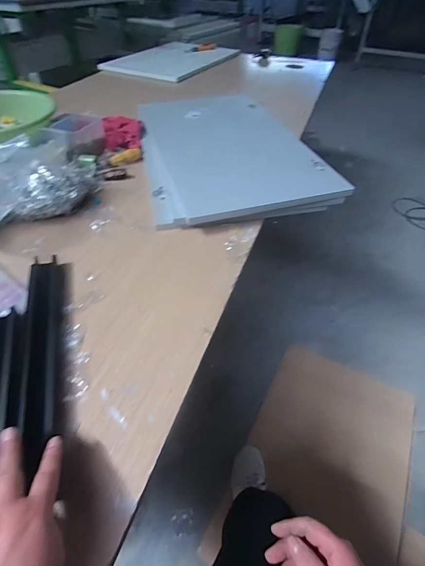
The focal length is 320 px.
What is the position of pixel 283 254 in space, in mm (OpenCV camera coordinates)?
(458, -187, 2054)

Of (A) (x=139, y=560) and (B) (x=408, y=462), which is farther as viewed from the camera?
(B) (x=408, y=462)

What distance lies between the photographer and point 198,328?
0.519m

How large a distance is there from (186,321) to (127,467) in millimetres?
220

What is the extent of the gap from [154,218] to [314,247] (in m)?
1.561

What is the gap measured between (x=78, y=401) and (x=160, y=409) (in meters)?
0.113

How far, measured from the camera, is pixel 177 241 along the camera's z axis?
666 mm

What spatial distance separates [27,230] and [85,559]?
597mm

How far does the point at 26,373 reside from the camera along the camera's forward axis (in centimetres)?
44.3

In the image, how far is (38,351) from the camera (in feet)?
1.524

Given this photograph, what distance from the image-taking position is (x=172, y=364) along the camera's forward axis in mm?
480

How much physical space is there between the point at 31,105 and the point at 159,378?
1.134 metres

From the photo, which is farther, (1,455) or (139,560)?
(139,560)

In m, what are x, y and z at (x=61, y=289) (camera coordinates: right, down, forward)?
(-0.264, 0.011, 0.563)

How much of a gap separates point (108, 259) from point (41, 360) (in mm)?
236

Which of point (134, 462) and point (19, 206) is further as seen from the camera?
point (19, 206)

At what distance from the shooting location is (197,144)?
86.9 centimetres

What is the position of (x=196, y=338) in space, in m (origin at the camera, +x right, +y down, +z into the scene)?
(-0.025, 0.087, 0.507)

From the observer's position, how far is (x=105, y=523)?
13.82 inches

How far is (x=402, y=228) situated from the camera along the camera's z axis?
2.084m

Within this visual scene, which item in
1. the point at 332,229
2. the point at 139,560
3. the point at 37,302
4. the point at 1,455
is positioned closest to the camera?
the point at 1,455

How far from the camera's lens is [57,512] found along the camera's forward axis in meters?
0.357

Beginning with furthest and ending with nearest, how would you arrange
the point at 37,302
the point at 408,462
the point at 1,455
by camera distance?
the point at 408,462, the point at 37,302, the point at 1,455
